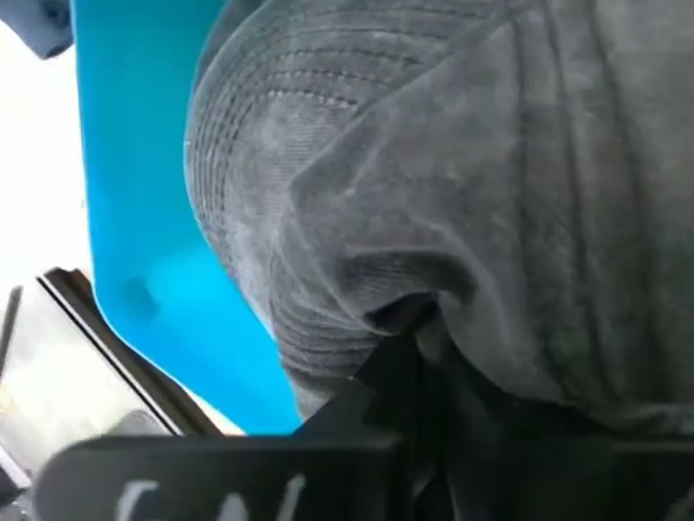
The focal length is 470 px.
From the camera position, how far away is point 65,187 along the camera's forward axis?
237 millimetres

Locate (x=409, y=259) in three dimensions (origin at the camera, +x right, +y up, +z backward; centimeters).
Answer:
(1.1, 0.0, -8.0)

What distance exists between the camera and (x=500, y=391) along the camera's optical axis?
0.228ft

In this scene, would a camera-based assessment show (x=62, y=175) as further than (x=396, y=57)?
Yes

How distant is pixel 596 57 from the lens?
6.8 cm

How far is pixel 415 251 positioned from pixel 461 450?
3.4cm

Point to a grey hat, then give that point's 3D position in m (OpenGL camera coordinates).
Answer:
(524,172), at (0.027, 0.013, -0.070)

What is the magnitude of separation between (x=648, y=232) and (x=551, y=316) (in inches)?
0.74

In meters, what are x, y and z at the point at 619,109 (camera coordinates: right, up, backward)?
(0.041, 0.022, -0.066)

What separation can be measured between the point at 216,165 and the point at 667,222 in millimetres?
92

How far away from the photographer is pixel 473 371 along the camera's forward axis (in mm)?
77

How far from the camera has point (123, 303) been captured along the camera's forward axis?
201mm

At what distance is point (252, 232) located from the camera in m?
0.106

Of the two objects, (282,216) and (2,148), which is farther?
(2,148)

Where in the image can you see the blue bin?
(133,217)

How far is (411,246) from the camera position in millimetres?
79

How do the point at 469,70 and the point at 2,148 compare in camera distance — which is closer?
the point at 469,70

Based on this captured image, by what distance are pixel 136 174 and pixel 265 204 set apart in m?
0.098

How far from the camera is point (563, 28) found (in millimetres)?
70
